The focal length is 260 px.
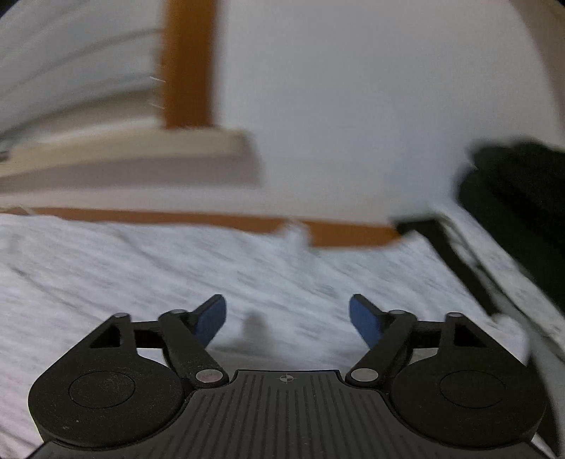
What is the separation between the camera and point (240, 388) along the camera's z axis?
52mm

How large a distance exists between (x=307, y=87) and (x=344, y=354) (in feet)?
0.873

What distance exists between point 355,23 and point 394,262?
0.269 m

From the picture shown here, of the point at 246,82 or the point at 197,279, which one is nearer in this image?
the point at 197,279

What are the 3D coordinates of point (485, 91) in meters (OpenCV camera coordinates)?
(0.266, -0.197, 0.242)

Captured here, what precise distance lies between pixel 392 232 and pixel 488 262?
14.3 centimetres

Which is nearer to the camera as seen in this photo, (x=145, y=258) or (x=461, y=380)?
(x=461, y=380)

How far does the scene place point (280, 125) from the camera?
11.20 inches

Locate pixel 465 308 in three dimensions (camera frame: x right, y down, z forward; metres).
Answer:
(0.153, 0.062, 0.187)

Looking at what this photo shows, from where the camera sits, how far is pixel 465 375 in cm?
4.9

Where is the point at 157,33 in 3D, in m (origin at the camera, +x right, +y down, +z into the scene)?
(-0.200, -0.309, 0.273)

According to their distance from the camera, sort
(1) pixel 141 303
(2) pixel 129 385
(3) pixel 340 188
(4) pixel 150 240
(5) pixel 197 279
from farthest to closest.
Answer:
(3) pixel 340 188 > (4) pixel 150 240 > (5) pixel 197 279 > (1) pixel 141 303 > (2) pixel 129 385

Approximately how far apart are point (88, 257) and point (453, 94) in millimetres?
469

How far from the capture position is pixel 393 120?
0.906ft

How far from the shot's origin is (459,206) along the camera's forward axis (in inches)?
11.32

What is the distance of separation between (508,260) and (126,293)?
1.156 feet

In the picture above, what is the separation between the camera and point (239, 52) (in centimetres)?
23.9

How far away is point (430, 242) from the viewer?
281mm

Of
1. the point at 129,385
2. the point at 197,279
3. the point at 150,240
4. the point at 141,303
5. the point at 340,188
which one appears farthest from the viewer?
the point at 340,188

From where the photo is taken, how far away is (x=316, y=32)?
0.746ft

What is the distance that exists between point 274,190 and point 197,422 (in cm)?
30.0

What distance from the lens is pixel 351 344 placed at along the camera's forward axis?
0.162 m

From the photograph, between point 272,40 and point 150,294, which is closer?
point 150,294
